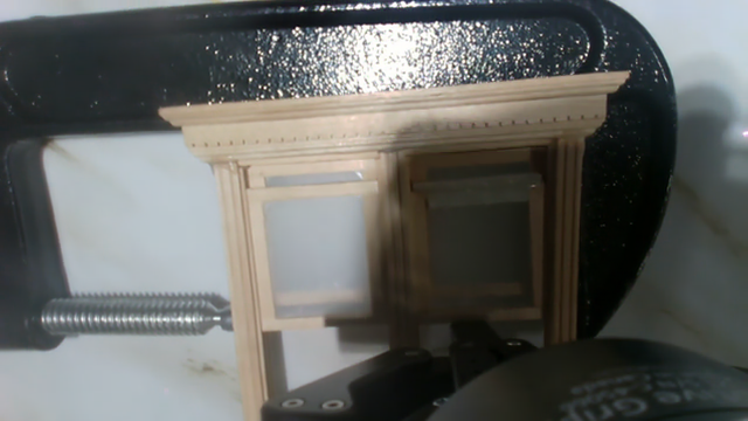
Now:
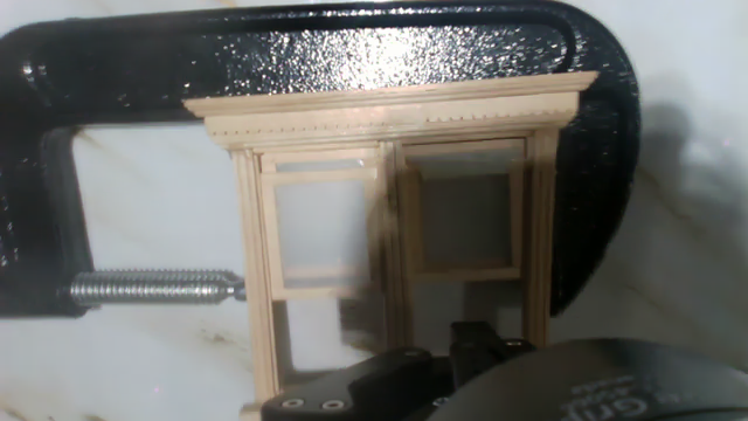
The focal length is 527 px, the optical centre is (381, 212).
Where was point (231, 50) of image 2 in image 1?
[214, 51]
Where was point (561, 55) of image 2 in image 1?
[585, 52]
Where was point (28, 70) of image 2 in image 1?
out of view
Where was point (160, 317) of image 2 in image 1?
[142, 346]
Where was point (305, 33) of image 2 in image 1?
[296, 30]
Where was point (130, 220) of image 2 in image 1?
[107, 240]
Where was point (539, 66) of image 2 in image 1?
[560, 64]
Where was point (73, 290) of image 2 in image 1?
[44, 319]
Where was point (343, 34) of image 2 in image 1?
[338, 31]
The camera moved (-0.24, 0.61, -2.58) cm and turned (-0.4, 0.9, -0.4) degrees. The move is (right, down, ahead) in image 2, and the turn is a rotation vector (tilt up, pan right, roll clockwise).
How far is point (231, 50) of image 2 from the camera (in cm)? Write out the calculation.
Match in image 1: (214, 51)
Lens distortion: small
Corrected for the turn = (214, 51) rotated by (0.4, -0.9, 0.4) degrees = (206, 45)
Disparity in x = 206 - 231 = -25 px
Pixels from centre = 206 - 381 = -175 px
Depth = (focal length * move right - pixels from centre * move ahead) / disparity = (527 * (-0.24) - (-175) * (-2.58)) / (-25) = (-126.48 - 451.5) / (-25) = -577.98 / (-25) = 23.1 cm
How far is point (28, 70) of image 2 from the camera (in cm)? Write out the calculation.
Match in image 1: out of view, so can't triangulate
Estimated depth: about 22.7 cm
